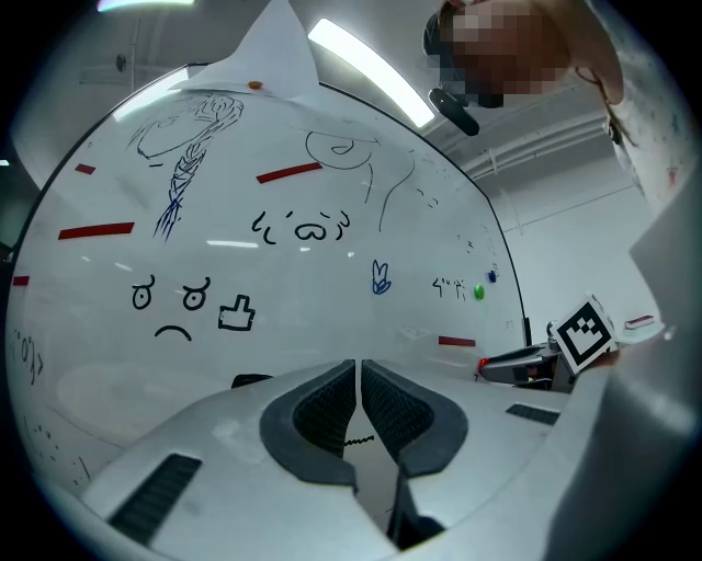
What depth would a depth sensor at the camera report for the point at (451, 376) in centimeters? Digits only. 18.3
Tell me: the point at (456, 338) or the point at (406, 319), which is nearer the camera? point at (406, 319)
Depth of the point at (475, 171) from the viewer in centimeters? Digits only. 149.4
Figure out the depth difference between the point at (385, 256) and the closer point at (338, 403)
Measure in centimeters. Digits only. 10.0
Guess how far the point at (433, 342) is from the lens. Measure in centimeters. Digits only. 18.3
What is the direct line distance between the point at (451, 376) and the point at (475, 171) in centimeters? Digits only. 234.2
Compute the norm of the vector from the point at (433, 342) to the point at (406, 319). Measure in centimeters. Digits only. 5.3
